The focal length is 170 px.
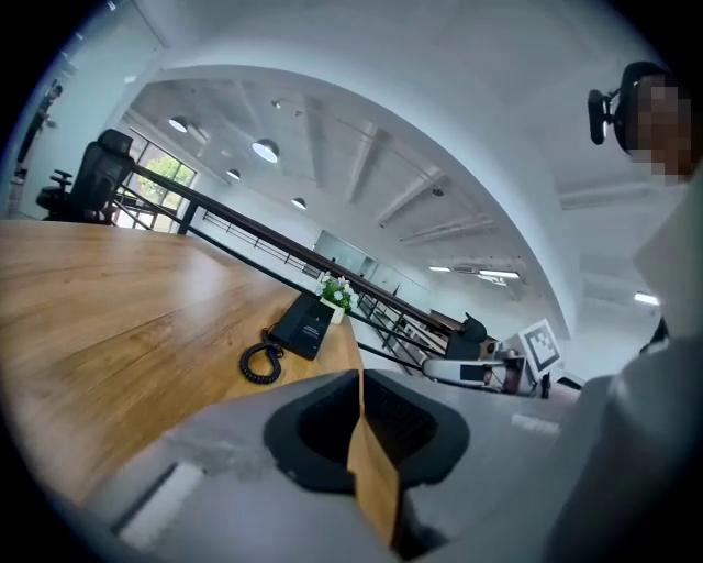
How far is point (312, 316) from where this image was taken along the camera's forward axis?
44.4 centimetres

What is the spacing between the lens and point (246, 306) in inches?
16.88

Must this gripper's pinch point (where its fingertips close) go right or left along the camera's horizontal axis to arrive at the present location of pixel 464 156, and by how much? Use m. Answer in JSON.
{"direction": "right", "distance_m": 0.810}

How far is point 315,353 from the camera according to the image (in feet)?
1.18

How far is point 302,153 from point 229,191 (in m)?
3.35

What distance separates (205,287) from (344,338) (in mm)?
475

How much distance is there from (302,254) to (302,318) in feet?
1.85

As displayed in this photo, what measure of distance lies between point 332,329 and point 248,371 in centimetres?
39.3

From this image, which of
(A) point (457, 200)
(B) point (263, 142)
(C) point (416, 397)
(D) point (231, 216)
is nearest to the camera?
(C) point (416, 397)

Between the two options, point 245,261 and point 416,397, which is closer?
point 416,397

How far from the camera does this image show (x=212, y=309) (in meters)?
0.32

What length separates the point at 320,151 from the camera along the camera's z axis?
2.98 meters

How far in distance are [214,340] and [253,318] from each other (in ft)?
0.49

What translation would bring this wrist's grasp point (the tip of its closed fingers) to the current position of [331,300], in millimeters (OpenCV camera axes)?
(-110, 13, 546)

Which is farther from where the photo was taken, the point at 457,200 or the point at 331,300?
the point at 457,200

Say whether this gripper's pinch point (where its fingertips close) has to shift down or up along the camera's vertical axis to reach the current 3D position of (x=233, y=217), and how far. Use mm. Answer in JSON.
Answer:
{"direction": "up", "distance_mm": 447}

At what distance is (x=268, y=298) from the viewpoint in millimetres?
568

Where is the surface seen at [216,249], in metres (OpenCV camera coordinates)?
(-0.781, -0.197, 0.755)

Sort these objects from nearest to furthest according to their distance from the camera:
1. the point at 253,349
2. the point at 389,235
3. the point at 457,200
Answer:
the point at 253,349, the point at 457,200, the point at 389,235

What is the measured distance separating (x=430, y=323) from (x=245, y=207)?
6.07 metres

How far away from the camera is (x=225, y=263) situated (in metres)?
0.65

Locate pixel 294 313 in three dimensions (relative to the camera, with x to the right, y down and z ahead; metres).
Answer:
(-0.164, 0.079, 0.422)

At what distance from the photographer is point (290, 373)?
0.945 feet

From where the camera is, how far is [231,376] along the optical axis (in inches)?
7.99

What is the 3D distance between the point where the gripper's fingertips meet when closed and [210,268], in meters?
0.68

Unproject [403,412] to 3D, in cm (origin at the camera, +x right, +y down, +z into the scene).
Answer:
(2.4, 6.6, 7.1)

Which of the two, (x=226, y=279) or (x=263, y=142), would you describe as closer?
(x=226, y=279)
